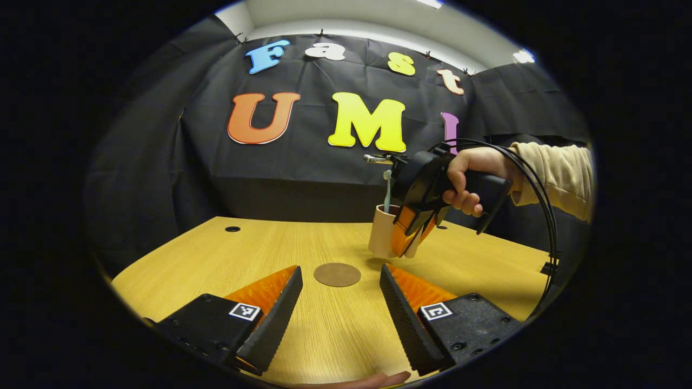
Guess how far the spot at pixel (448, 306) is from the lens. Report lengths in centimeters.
6.4
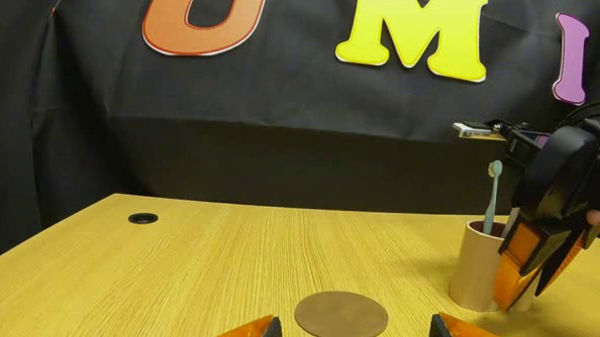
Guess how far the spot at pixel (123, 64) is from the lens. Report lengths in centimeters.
56.9
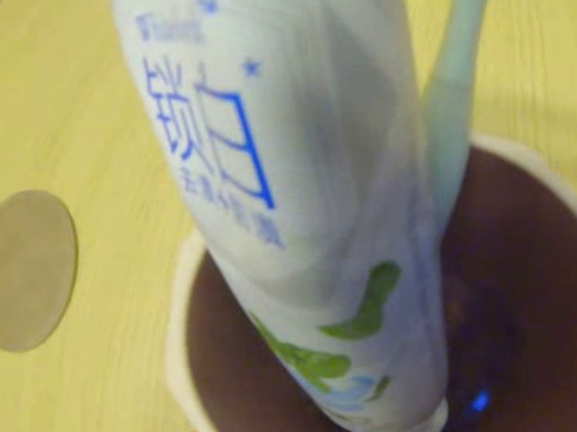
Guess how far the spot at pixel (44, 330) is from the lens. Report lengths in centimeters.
19.4
